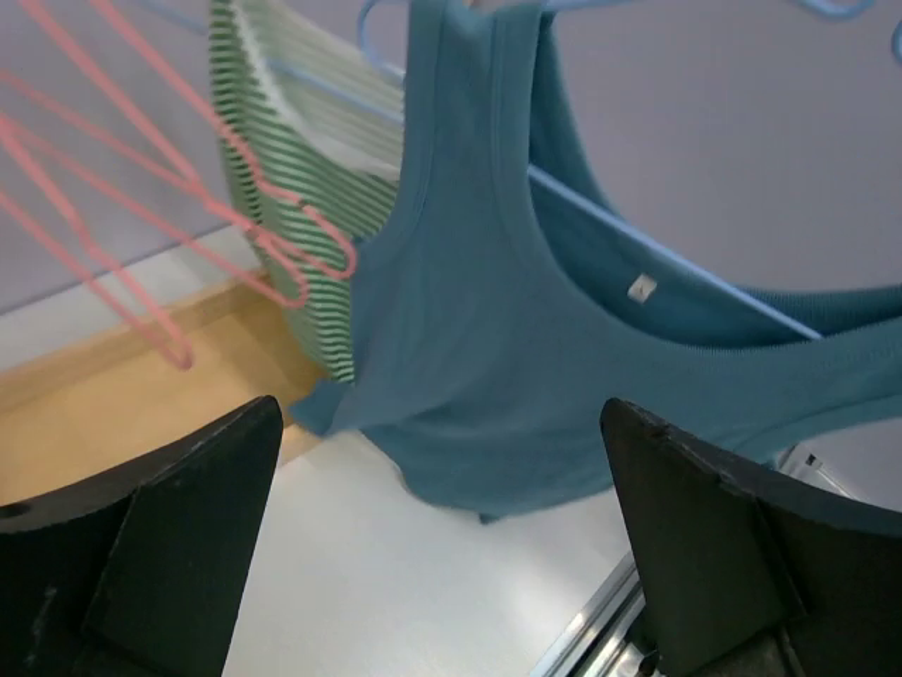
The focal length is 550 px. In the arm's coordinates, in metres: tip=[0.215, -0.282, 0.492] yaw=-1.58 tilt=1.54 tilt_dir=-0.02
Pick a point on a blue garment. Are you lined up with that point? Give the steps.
Blue garment: at (499, 325)
Going straight down, the gripper lands at: (345, 674)
Offset right in the picture ≈ 0.057 m
Offset up in the picture ≈ 0.147 m
Picture right, in the arm's axes = (cos(yaw), sin(yaw)) = (cos(-1.58), sin(-1.58)) = (-0.009, -1.000)
Picture up, in the arm's axes = (-sin(yaw), cos(yaw)) = (1.000, -0.009)
Move = offset right × picture right + offset up × picture up = 0.057 × (-0.009, -1.000) + 0.147 × (1.000, -0.009) = (0.146, -0.058) m
New position = tip + move = (0.215, -0.282) + (0.146, -0.058) = (0.361, -0.340) m
Length of the move = √(0.146² + (-0.058)²) = 0.157 m
Lined up (within 0.02 m)? 0.157 ≥ 0.02, so no
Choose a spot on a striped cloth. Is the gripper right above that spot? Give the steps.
Striped cloth: at (327, 148)
Going straight down, the gripper lands at: (345, 674)
Offset right in the picture ≈ -0.080 m
Offset up in the picture ≈ 0.367 m
Picture right, in the arm's axes = (cos(yaw), sin(yaw)) = (cos(-1.58), sin(-1.58)) = (-0.009, -1.000)
Picture up, in the arm's axes = (-sin(yaw), cos(yaw)) = (1.000, -0.009)
Move = offset right × picture right + offset up × picture up = -0.080 × (-0.009, -1.000) + 0.367 × (1.000, -0.009) = (0.368, 0.077) m
New position = tip + move = (0.215, -0.282) + (0.368, 0.077) = (0.583, -0.205) m
Length of the move = √(0.368² + 0.077²) = 0.376 m
Lined up (within 0.02 m)? 0.376 ≥ 0.02, so no
